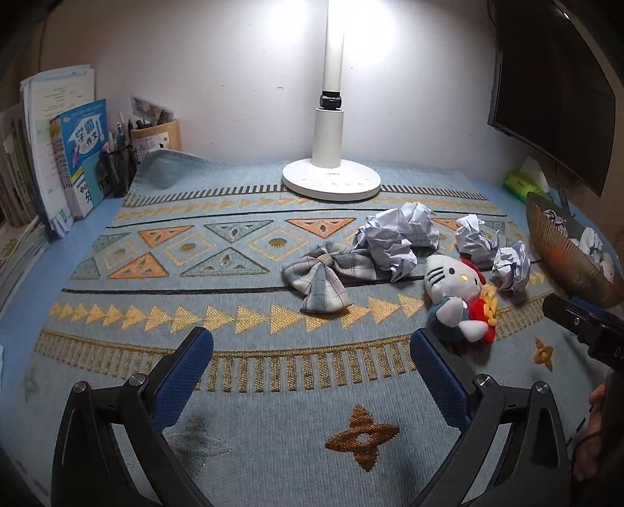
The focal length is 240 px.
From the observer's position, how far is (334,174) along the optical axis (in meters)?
0.348

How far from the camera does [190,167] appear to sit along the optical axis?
0.360 meters

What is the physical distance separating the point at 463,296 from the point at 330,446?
140 millimetres

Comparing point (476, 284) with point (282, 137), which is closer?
point (476, 284)

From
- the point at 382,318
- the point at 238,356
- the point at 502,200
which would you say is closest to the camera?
the point at 238,356

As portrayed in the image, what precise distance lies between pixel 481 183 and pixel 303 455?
0.645 metres

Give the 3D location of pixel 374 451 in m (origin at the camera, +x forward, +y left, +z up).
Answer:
(0.100, -0.037, -0.108)

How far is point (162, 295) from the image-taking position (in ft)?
0.589

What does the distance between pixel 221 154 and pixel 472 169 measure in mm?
569

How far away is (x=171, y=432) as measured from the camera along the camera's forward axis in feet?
0.322

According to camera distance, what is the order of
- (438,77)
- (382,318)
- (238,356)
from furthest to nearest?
(438,77)
(382,318)
(238,356)

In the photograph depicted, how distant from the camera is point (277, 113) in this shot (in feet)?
1.202

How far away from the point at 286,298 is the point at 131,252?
0.636ft

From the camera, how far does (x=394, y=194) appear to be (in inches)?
13.54

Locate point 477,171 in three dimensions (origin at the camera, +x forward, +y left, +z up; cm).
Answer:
(46.1, -42.2, 22.1)

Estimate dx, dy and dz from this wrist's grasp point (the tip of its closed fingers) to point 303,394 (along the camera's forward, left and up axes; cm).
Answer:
(-0.2, 0.3, -4.6)

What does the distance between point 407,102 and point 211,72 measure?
0.367m

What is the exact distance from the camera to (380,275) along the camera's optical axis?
0.687ft

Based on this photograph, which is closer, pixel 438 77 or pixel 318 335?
pixel 318 335

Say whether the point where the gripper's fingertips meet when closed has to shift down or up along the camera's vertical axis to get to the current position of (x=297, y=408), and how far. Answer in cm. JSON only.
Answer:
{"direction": "down", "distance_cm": 5.3}

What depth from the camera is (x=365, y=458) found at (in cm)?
9.7

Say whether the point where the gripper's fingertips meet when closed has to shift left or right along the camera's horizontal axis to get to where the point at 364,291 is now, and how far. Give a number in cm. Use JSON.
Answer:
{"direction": "right", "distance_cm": 4.6}

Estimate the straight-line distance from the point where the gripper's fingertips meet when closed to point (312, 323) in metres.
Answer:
0.041

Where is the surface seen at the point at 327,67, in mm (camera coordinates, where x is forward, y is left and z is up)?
(270, -27, 285)

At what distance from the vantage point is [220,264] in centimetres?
21.3

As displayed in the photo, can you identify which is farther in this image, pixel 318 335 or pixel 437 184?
pixel 437 184

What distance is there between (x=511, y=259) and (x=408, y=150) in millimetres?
341
